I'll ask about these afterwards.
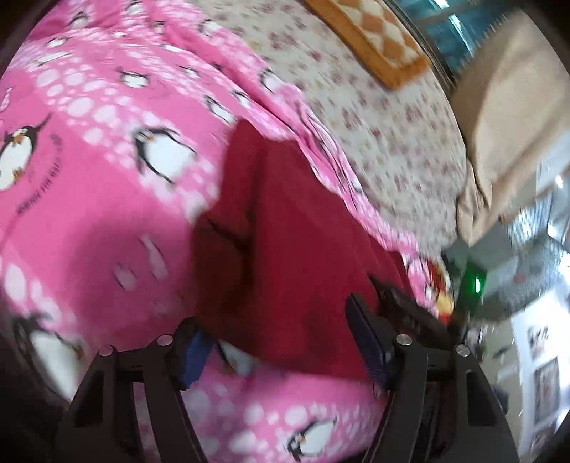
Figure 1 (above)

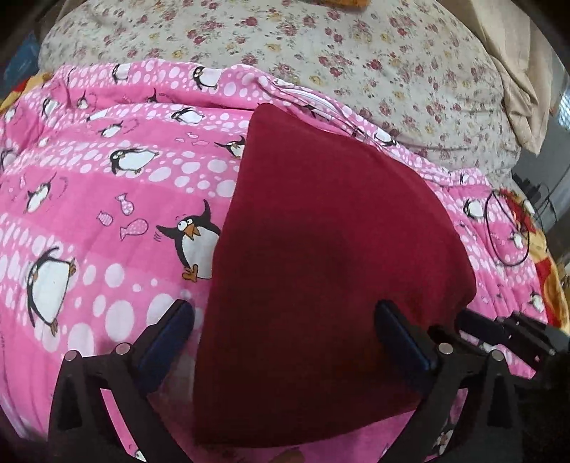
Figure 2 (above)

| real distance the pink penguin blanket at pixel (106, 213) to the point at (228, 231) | 10.2 centimeters |
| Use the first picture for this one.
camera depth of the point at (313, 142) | 43.6 centimeters |
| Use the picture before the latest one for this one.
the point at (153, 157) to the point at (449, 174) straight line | 85.9 centimeters |
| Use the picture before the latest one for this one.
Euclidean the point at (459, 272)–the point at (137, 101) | 114.7 centimeters |
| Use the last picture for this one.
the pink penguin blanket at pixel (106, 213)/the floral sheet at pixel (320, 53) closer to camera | the pink penguin blanket |
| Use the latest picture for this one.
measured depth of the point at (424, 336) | 6.9 centimeters |
